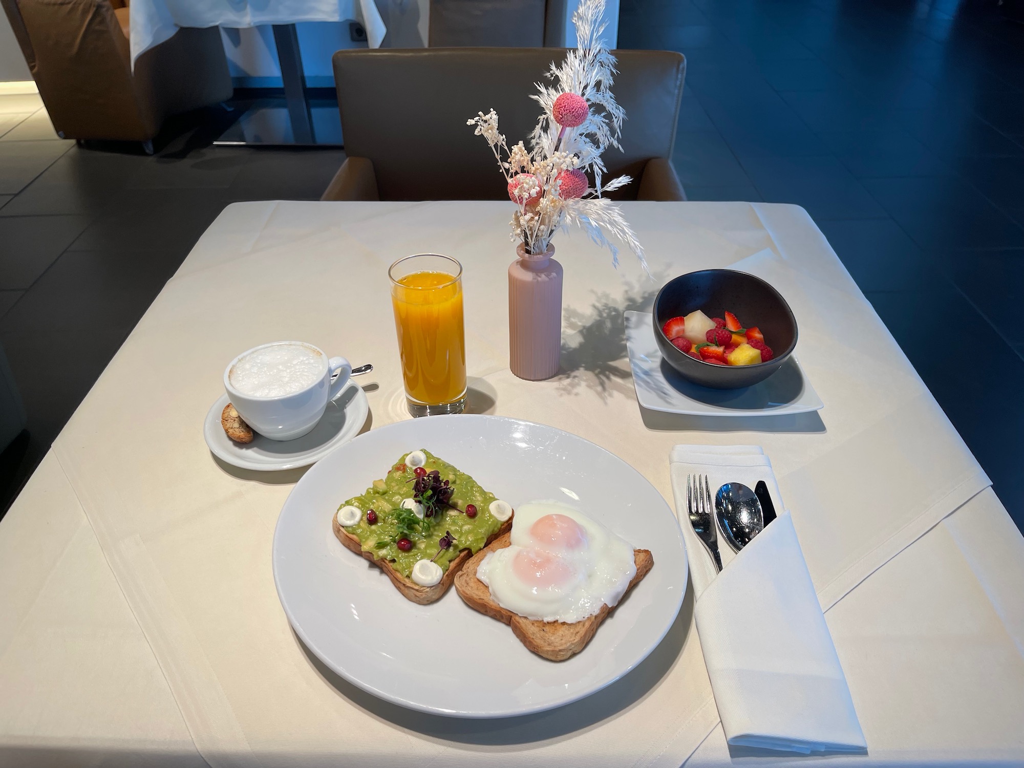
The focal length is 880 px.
Not the length, the width: how wide is the white round plate at (x=448, y=626)?
=> 280 mm
The toasted bread slice at (x=534, y=628) width?
=> 97 mm
What does the white cloth napkin at (x=763, y=623) measure across?
=> 81 mm
To pick up the avocado toast, how wide is it across?
=> 110 mm
Length of the straight line joining the white cloth napkin at (x=763, y=623) and the square white plate at (x=706, y=399)?
=> 242 mm
